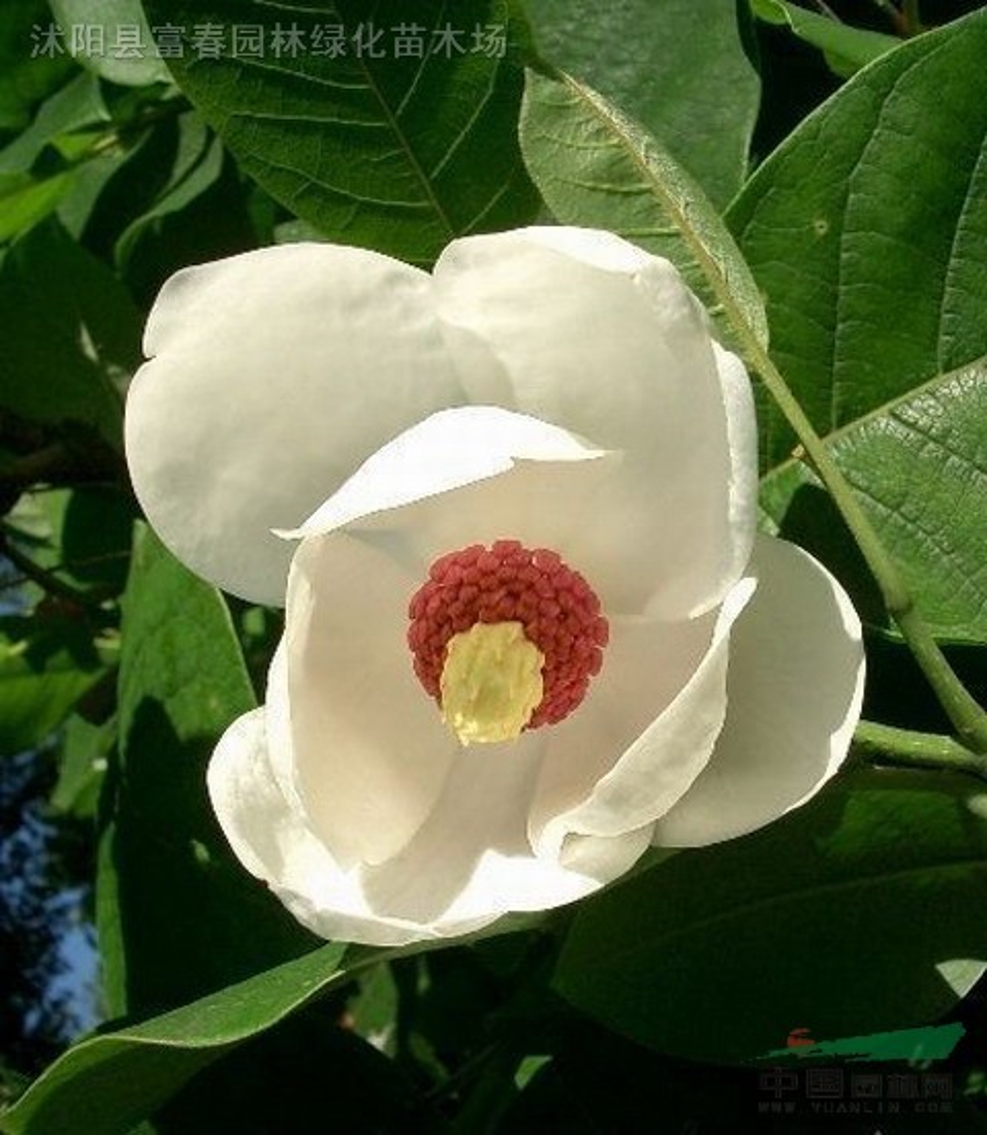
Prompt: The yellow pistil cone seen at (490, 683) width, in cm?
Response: 1.3 centimeters.

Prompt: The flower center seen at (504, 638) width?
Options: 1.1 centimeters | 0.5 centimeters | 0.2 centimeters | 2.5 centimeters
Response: 2.5 centimeters

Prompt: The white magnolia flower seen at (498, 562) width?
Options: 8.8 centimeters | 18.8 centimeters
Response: 8.8 centimeters

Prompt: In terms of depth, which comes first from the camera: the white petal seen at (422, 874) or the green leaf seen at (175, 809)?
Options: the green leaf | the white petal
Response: the white petal

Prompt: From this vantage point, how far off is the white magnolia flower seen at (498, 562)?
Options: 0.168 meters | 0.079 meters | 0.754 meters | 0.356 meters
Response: 0.356 meters

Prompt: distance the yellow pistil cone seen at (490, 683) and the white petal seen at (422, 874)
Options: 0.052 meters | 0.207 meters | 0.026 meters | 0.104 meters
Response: 0.026 meters

